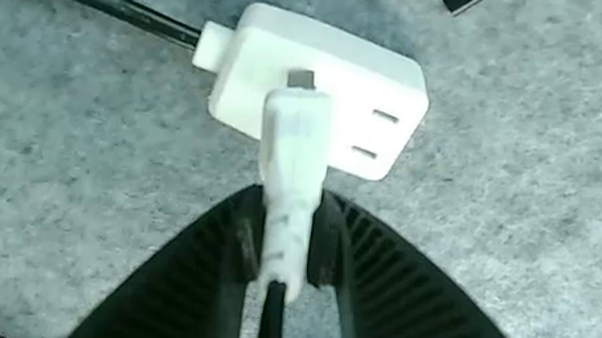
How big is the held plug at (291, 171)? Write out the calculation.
Physical size: about 3.6 cm
Edge pixels: (280, 282), (300, 89)
Size in the image = sqrt((300 - 280)^2 + (282 - 89)^2) = 194 px
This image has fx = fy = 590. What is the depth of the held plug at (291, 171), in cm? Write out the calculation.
Depth = focal length * physical size / size in the image = 590 * 3.6 / 194 = 10.9 cm
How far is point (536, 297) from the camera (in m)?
0.20
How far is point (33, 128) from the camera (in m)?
0.17
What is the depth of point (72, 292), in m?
0.20
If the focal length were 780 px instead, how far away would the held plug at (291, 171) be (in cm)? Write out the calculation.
Depth = focal length * physical size / size in the image = 780 * 3.6 / 194 = 14.5 cm
